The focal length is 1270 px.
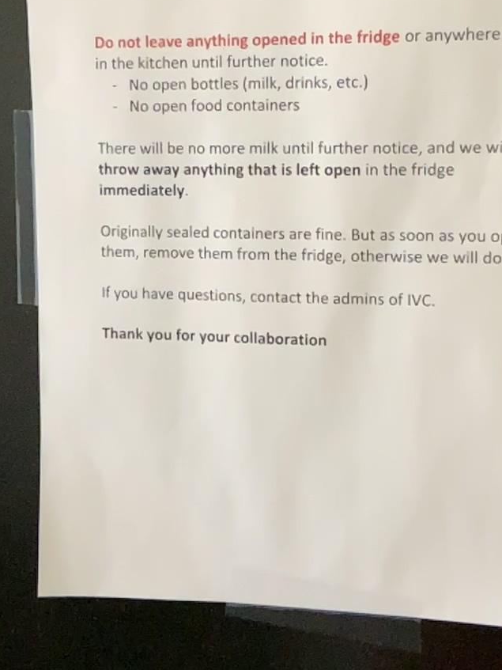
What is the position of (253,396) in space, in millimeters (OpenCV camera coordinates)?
(1, 23, 472)

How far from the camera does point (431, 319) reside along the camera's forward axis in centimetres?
45

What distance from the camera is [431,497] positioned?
46cm

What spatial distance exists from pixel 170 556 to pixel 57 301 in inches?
4.2

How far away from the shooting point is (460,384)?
1.48 ft

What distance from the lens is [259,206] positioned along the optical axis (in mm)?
457

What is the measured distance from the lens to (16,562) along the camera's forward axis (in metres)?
0.50

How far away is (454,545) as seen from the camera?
0.46 metres

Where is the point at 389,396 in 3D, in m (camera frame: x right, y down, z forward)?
(0.05, 0.02, 0.46)

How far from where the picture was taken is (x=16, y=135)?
472 mm

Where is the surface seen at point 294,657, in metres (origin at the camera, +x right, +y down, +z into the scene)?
(0.02, 0.12, 0.49)

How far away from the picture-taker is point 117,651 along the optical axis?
1.65ft

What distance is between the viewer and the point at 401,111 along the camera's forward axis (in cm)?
44
